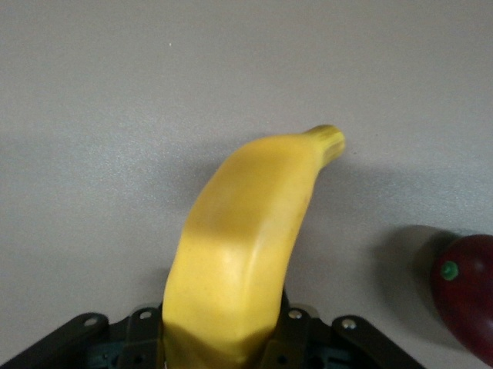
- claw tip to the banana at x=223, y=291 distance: 68 mm
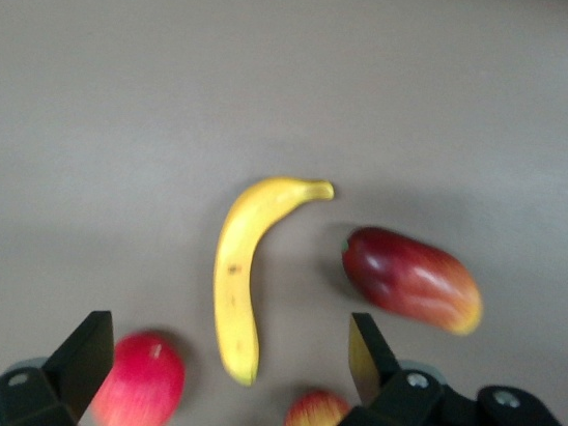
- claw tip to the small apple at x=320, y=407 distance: 223 mm
